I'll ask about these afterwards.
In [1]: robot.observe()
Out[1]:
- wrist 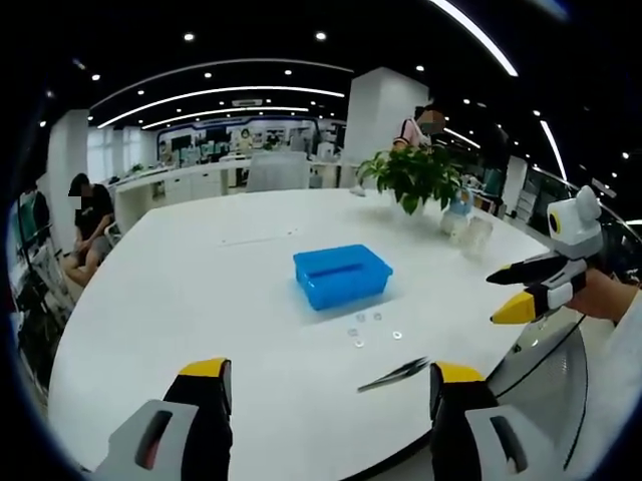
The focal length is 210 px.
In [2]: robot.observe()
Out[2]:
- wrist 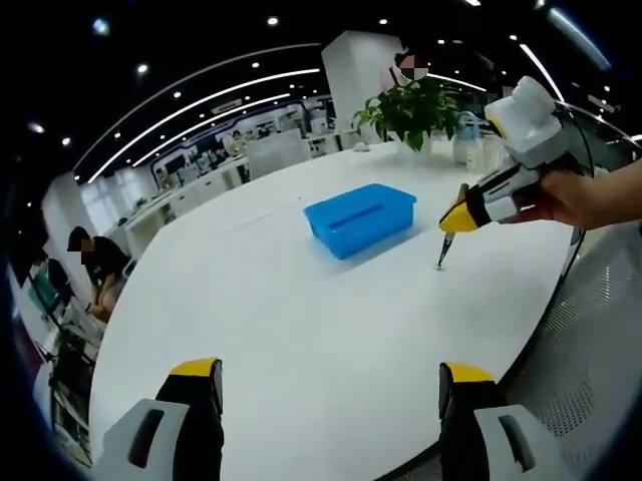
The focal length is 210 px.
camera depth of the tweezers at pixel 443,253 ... 10 in
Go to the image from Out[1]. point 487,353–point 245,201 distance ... 40 in
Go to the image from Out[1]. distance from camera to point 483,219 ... 22 in
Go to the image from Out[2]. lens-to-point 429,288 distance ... 10 in
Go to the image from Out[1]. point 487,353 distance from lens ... 11 in
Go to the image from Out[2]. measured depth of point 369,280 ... 11 in
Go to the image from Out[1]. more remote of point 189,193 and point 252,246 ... point 189,193
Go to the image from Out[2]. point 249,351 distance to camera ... 9 in
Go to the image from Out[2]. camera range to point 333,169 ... 31 in
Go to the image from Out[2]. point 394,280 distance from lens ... 11 in
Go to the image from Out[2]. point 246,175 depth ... 121 in
